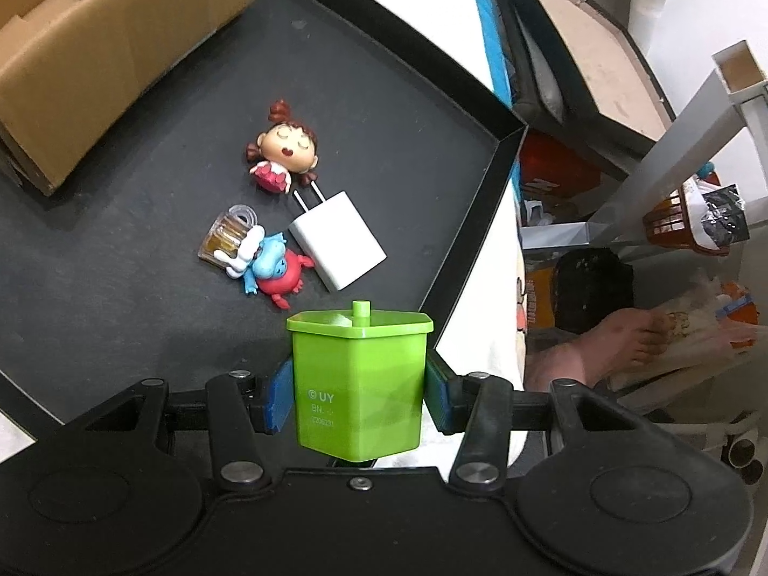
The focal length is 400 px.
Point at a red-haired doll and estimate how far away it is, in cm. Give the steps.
Position in the image: (285, 151)
Edge pixels: (253, 178), (308, 128)
Size in pixels = √((308 - 253)² + (178 - 128)²) = 74 px
Real size ≈ 4.1 cm
Depth = focal length × real size / size in pixels = 400 × 4.1 / 74 = 22.2 cm
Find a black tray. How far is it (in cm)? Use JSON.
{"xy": [63, 299], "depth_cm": 17.3}
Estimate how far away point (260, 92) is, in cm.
24.0
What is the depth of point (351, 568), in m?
0.040
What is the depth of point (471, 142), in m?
0.301
